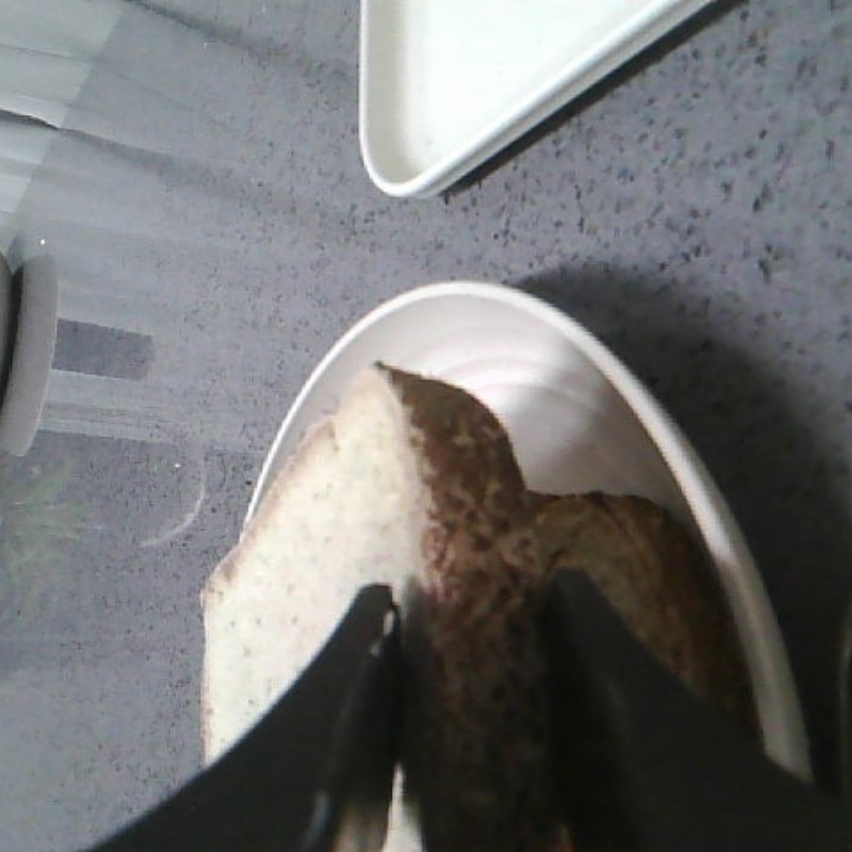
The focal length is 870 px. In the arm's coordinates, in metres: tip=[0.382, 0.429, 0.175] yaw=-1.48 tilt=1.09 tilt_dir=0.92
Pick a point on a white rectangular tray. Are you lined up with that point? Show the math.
White rectangular tray: pixel (460, 75)
Where the gripper would land if lowered straight down: (675, 644)
Gap right in the image ≈ -0.076 m
Gap up in the image ≈ 0.157 m
Image right, in the arm's axes = (cos(yaw), sin(yaw)) = (cos(-1.48), sin(-1.48)) = (0.091, -0.996)
Image up, in the arm's axes = (-sin(yaw), cos(yaw)) = (0.996, 0.091)
Move = gap right × image right + gap up × image up = -0.076 × (0.091, -0.996) + 0.157 × (0.996, 0.091) = (0.149, 0.090) m
Target = tip + move = (0.382, 0.429) + (0.149, 0.090) = (0.531, 0.519) m
Distance to move = √(0.149² + 0.090²) = 0.174 m
Lined up (within 0.02 m)? 0.174 ≥ 0.02, so no
